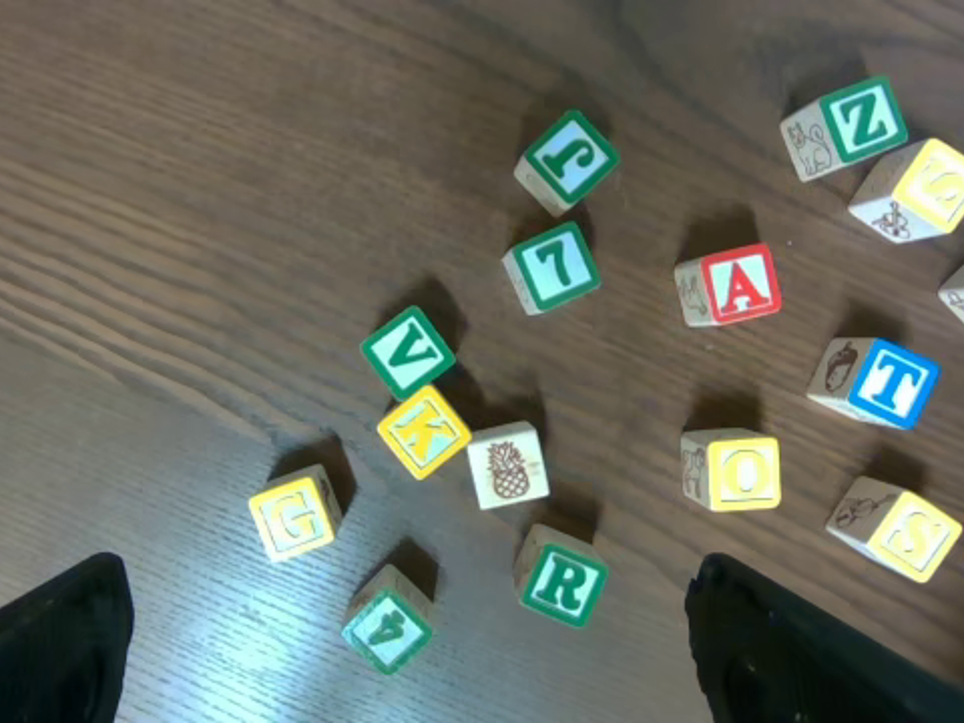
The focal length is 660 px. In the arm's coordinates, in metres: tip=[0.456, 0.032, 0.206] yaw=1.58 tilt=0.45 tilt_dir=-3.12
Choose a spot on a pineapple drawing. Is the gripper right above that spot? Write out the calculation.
Pineapple drawing: pixel (509, 472)
Spot straight below the gripper: (402, 441)
Gap right in the image ≈ 0.045 m
Gap up in the image ≈ -0.012 m
Image right, in the arm's axes = (cos(yaw), sin(yaw)) = (cos(1.58), sin(1.58)) = (-0.009, 1.000)
Image up, in the arm's axes = (-sin(yaw), cos(yaw)) = (-1.000, -0.009)
Move = gap right * image right + gap up * image up = 0.045 * (-0.009, 1.000) + (-0.012) * (-1.000, -0.009) = (0.012, 0.045) m
Goal = tip + move = (0.456, 0.032) + (0.012, 0.045) = (0.468, 0.077) m
Distance to move = sqrt(0.012^2 + 0.045^2) = 0.047 m
Lined up (within 0.02 m)? 0.047 >= 0.02, so no
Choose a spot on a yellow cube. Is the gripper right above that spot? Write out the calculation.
Yellow cube: pixel (424, 432)
Spot straight below the gripper: (402, 441)
Gap right in the image ≈ 0.009 m
Gap up in the image ≈ 0.004 m
Image right, in the arm's axes = (cos(yaw), sin(yaw)) = (cos(1.58), sin(1.58)) = (-0.009, 1.000)
Image up, in the arm's axes = (-sin(yaw), cos(yaw)) = (-1.000, -0.009)
Move = gap right * image right + gap up * image up = 0.009 * (-0.009, 1.000) + 0.004 * (-1.000, -0.009) = (-0.004, 0.009) m
Goal = tip + move = (0.456, 0.032) + (-0.004, 0.009) = (0.452, 0.041) m
Distance to move = sqrt((-0.004)^2 + 0.009^2) = 0.010 m
Lined up (within 0.02 m)? 0.010 < 0.02, so yes
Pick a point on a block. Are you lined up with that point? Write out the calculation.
Block: pixel (888, 523)
Spot straight below the gripper: (402, 441)
Gap right in the image ≈ 0.206 m
Gap up in the image ≈ -0.031 m
Image right, in the arm's axes = (cos(yaw), sin(yaw)) = (cos(1.58), sin(1.58)) = (-0.009, 1.000)
Image up, in the arm's axes = (-sin(yaw), cos(yaw)) = (-1.000, -0.009)
Move = gap right * image right + gap up * image up = 0.206 * (-0.009, 1.000) + (-0.031) * (-1.000, -0.009) = (0.029, 0.206) m
Goal = tip + move = (0.456, 0.032) + (0.029, 0.206) = (0.485, 0.238) m
Distance to move = sqrt(0.029^2 + 0.206^2) = 0.208 m
Lined up (within 0.02 m)? 0.208 >= 0.02, so no
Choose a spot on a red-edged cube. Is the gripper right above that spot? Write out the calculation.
Red-edged cube: pixel (728, 282)
Spot straight below the gripper: (402, 441)
Gap right in the image ≈ 0.135 m
Gap up in the image ≈ 0.069 m
Image right, in the arm's axes = (cos(yaw), sin(yaw)) = (cos(1.58), sin(1.58)) = (-0.009, 1.000)
Image up, in the arm's axes = (-sin(yaw), cos(yaw)) = (-1.000, -0.009)
Move = gap right * image right + gap up * image up = 0.135 * (-0.009, 1.000) + 0.069 * (-1.000, -0.009) = (-0.070, 0.134) m
Goal = tip + move = (0.456, 0.032) + (-0.070, 0.134) = (0.386, 0.166) m
Distance to move = sqrt((-0.070)^2 + 0.134^2) = 0.151 m
Lined up (within 0.02 m)? 0.151 >= 0.02, so no
